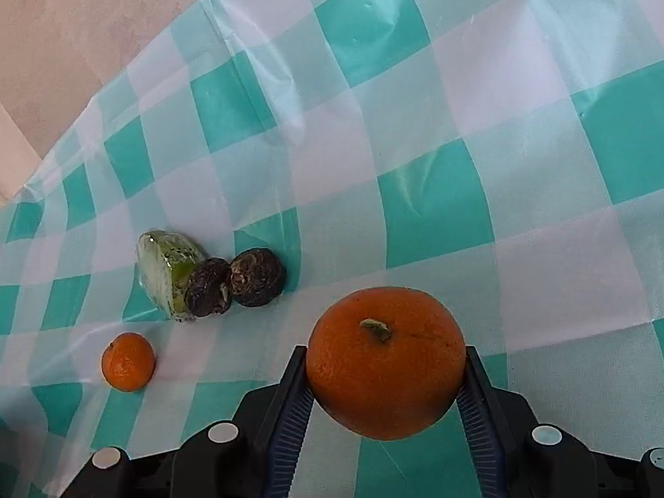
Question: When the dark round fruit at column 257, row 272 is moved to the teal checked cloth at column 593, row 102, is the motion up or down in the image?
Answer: up

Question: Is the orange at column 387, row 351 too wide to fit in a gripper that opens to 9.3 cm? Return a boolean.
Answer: false

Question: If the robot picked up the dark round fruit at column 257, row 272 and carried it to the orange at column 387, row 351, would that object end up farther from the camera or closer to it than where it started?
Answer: closer

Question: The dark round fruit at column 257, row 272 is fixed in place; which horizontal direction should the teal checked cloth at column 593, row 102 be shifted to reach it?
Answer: left

